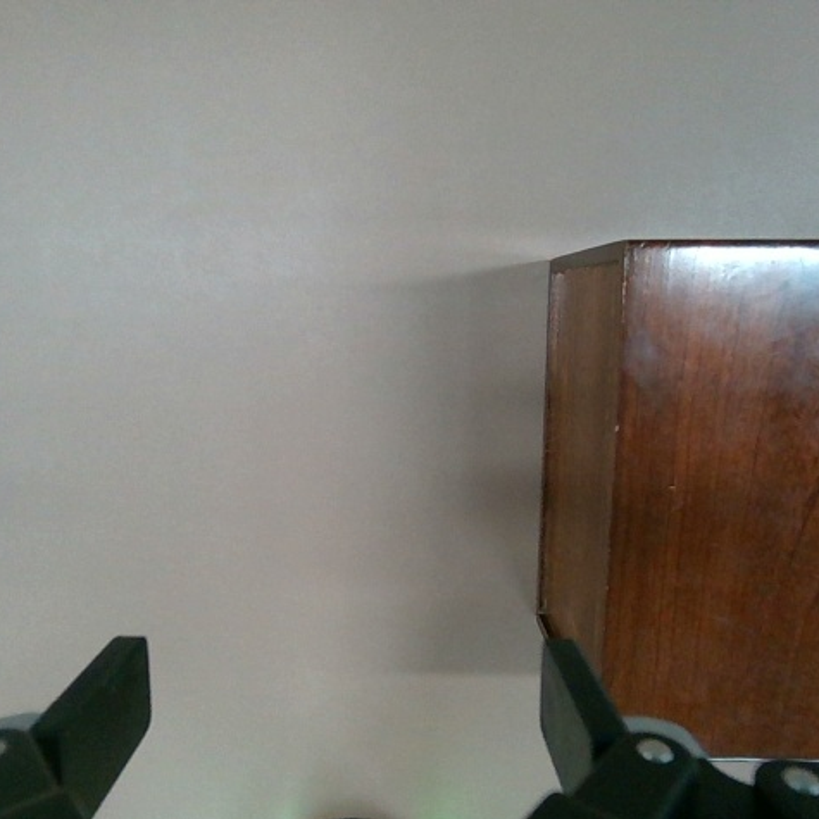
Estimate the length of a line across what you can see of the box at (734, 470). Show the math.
True size ~ 33.7 cm
Edge pixels: (734, 242), (734, 754)
Apparent size = 754 - 242 = 512 px
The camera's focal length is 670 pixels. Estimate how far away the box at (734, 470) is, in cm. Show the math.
Depth = focal length * true size / apparent size = 670 * 33.7 / 512 = 44.1 cm
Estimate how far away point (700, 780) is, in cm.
9.9
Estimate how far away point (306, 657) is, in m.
0.674
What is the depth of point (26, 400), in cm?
63.7
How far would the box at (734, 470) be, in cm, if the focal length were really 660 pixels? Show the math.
Depth = focal length * true size / apparent size = 660 * 33.7 / 512 = 43.4 cm
